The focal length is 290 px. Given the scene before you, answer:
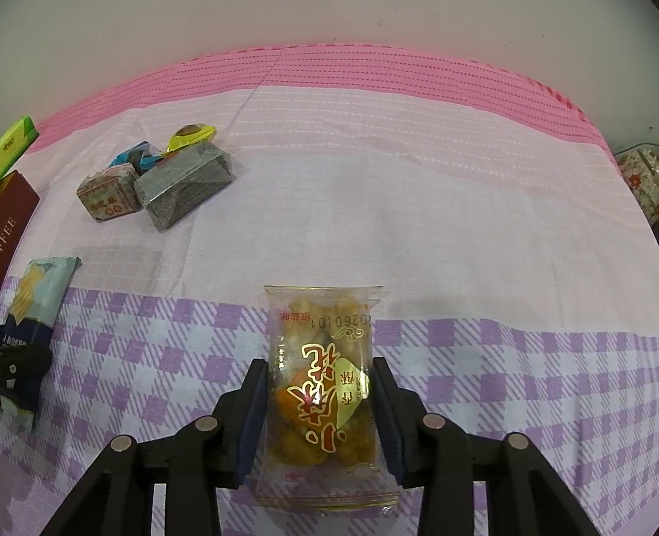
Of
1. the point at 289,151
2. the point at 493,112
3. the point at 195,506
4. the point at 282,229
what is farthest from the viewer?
the point at 493,112

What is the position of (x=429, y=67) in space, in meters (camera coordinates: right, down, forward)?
(0.132, -0.264, 0.302)

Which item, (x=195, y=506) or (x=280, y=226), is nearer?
(x=195, y=506)

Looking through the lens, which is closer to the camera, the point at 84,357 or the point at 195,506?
the point at 195,506

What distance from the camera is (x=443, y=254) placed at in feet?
0.502

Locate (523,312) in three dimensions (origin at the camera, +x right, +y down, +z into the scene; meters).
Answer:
(0.107, 0.022, 0.134)

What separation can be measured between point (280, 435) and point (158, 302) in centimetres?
9.5

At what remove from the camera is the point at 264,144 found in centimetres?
20.6

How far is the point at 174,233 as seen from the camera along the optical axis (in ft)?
0.528

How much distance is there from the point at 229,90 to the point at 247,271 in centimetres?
24.5

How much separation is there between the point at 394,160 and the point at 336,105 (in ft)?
0.306

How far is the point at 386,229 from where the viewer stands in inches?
6.35

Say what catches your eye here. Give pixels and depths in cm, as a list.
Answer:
- checked cloth (533,374): 11.6 cm
- pastry packet (326,393): 9.8 cm

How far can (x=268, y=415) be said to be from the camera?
0.322 ft

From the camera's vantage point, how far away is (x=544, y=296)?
0.140 meters

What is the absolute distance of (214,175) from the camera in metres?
0.170

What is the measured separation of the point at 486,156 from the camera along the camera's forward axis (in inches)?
8.20

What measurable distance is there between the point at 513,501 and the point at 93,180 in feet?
0.875
